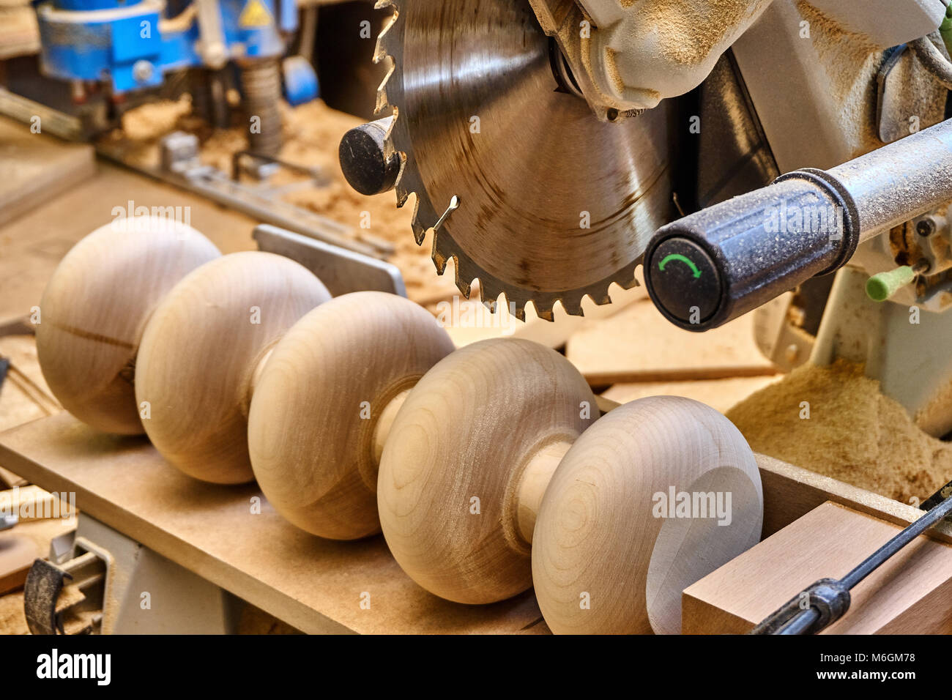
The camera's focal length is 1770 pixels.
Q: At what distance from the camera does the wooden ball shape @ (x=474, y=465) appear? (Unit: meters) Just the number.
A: 0.850
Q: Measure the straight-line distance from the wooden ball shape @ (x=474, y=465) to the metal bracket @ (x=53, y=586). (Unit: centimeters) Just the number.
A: 27.8
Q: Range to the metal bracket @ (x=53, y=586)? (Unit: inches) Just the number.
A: 38.6
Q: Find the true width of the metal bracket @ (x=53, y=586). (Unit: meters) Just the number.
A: 0.051
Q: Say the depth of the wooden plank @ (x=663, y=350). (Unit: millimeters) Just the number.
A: 1330
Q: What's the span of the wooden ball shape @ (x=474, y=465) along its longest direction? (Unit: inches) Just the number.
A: 5.1
